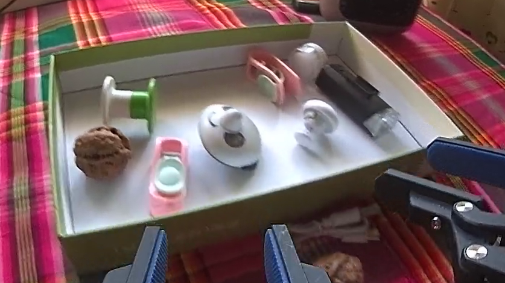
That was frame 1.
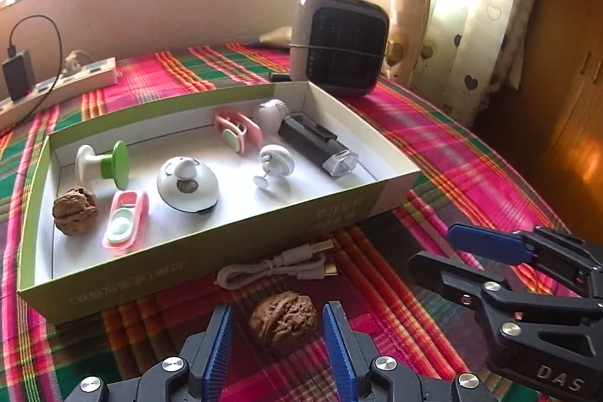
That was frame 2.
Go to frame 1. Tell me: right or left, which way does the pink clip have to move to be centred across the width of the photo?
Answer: right
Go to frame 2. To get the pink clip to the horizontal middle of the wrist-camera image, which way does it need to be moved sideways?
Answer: right
